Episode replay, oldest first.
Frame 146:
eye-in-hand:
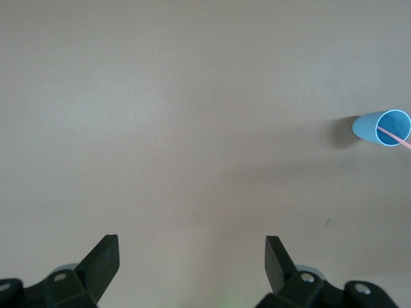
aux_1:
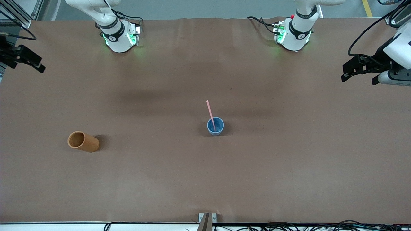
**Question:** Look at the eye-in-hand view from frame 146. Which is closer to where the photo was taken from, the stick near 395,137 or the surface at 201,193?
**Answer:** stick near 395,137

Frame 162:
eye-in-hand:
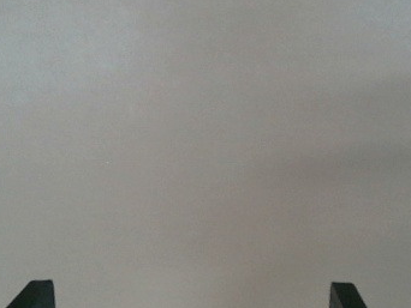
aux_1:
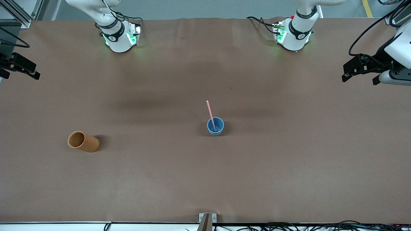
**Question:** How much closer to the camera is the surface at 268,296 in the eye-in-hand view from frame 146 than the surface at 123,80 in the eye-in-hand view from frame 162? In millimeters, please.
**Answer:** 527

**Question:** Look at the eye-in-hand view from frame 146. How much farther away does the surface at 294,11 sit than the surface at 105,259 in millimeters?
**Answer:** 447

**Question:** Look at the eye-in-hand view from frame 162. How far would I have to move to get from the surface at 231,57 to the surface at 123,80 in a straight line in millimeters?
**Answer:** 146

